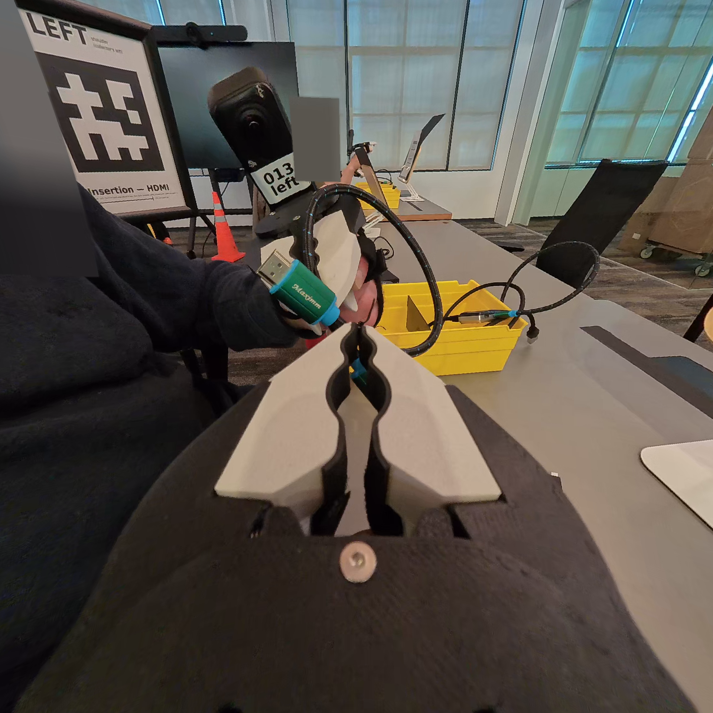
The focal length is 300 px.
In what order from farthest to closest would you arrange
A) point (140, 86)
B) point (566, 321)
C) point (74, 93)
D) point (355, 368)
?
point (566, 321)
point (140, 86)
point (74, 93)
point (355, 368)

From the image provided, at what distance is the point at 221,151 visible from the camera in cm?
305.4

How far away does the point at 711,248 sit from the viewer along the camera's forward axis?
2.651 meters

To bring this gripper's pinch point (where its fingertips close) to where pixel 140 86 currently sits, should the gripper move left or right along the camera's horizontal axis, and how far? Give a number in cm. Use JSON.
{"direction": "left", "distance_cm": 39.3}

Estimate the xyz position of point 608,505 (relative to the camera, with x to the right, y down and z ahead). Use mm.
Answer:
(285, 169, 339)

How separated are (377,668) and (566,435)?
1.607 feet

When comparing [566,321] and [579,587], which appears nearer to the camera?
[579,587]

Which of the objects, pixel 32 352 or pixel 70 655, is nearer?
pixel 70 655

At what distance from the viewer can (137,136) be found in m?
0.564

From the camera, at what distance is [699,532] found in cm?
31.3

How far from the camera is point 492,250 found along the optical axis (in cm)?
124.4

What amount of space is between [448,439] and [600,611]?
38mm

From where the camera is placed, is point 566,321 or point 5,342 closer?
point 5,342

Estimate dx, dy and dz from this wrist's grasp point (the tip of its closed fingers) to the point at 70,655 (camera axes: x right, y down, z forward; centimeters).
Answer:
(-4.1, 5.8, -11.0)

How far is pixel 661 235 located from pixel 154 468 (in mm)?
4544

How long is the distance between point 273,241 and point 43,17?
0.599 meters

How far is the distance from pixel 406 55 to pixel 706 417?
17.228 ft

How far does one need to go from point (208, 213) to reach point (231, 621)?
4192 millimetres

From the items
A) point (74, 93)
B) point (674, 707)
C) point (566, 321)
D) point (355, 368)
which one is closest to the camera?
point (674, 707)

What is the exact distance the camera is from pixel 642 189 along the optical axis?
0.964 m

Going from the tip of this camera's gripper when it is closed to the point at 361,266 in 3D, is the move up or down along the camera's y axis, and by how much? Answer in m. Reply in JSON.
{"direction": "up", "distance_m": 0.047}

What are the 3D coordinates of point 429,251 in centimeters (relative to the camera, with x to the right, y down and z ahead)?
(30.2, -43.3, 123.8)

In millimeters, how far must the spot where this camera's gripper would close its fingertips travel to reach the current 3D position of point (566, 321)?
747

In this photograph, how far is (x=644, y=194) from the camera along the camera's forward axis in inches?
37.56

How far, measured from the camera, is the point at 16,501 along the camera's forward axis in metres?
0.175

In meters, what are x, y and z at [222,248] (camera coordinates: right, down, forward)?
(-1.517, -1.219, 3.391)

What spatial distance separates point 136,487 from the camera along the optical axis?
8.98 inches
